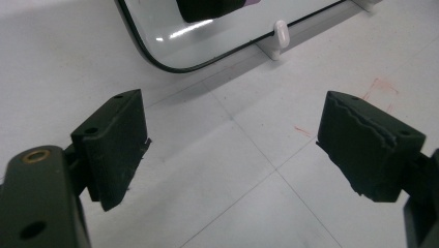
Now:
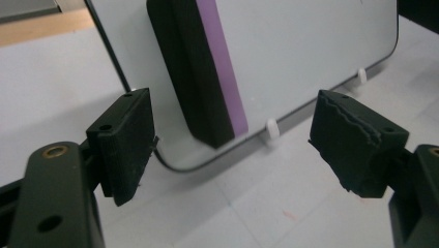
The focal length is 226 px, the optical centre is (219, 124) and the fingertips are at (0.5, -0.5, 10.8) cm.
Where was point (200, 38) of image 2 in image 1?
out of view
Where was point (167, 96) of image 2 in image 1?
out of view
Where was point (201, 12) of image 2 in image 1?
out of view
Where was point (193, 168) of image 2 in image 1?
[186, 70]
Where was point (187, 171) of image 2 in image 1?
[180, 72]
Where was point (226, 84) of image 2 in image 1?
out of view
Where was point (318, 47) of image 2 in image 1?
out of view
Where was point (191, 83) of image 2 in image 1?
out of view
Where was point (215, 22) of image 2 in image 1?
out of view
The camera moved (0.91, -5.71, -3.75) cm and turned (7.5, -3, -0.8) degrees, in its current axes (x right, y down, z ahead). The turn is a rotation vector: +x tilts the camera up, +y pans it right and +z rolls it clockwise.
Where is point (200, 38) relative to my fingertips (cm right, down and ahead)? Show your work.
In image 1: out of view, so can't triangulate
Depth by eye ≈ 13.7 cm
Right of the camera = (x - centre x) · depth / focal length = (200 - 219) · 13.7 / 226 = -1.2 cm
Down from the camera = (y - centre y) · depth / focal length = (38 - 124) · 13.7 / 226 = -5.2 cm
From the fingertips = (right, down, depth) - fingertips = (-1.2, -5.2, 13.7) - (0.5, -0.5, 10.8) = (-1.7, -4.7, 2.9) cm
Between the fingers? no
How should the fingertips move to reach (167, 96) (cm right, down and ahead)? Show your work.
In image 1: out of view, so can't triangulate
Depth by eye ≈ 17.6 cm
Right of the camera = (x - centre x) · depth / focal length = (167 - 219) · 17.6 / 226 = -4.0 cm
Down from the camera = (y - centre y) · depth / focal length = (96 - 124) · 17.6 / 226 = -2.2 cm
From the fingertips = (right, down, depth) - fingertips = (-4.0, -2.2, 17.6) - (0.5, -0.5, 10.8) = (-4.5, -1.7, 6.8) cm
Between the fingers? no
